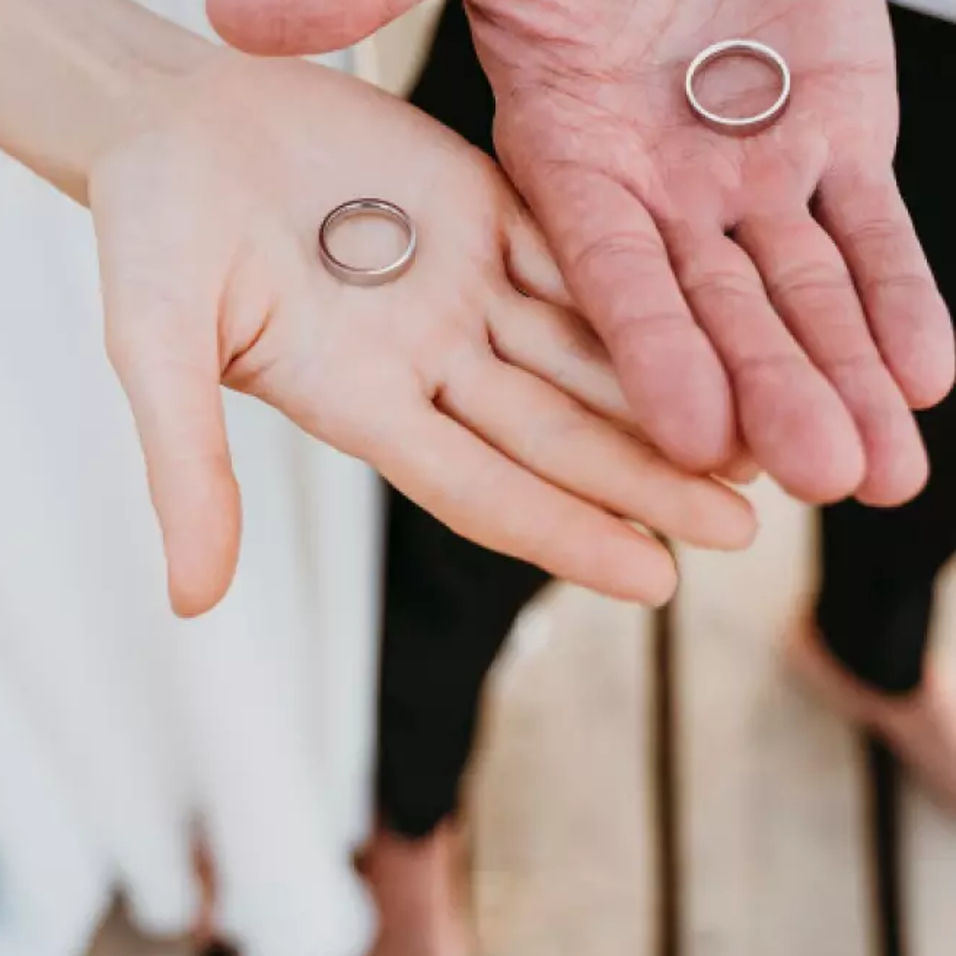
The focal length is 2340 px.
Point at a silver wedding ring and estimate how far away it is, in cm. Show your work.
Position in the image: (739, 120)
Opposite edges: (690, 110), (786, 66)
Size in the image = √((786 - 690)² + (110 - 66)²) = 106 px
Real size ≈ 2.2 cm
Depth = focal length · real size / size in the image = 2340 · 2.2 / 106 = 48.6 cm
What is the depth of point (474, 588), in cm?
64.4
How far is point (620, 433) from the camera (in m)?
0.462
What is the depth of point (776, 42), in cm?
49.5
